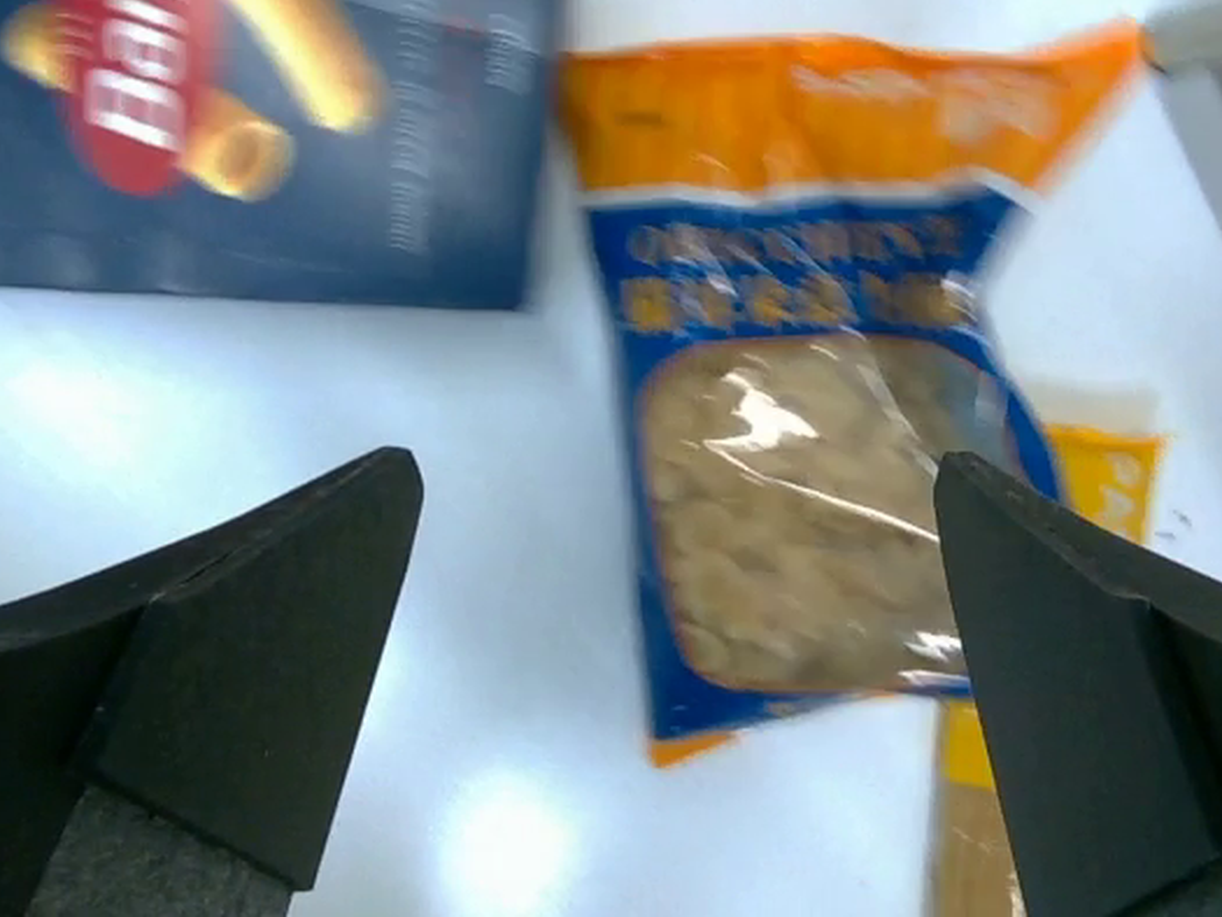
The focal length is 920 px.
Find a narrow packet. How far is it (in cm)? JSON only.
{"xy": [799, 201], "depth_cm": 27.8}
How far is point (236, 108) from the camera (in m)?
0.225
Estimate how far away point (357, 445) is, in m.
0.313
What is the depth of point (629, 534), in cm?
34.3
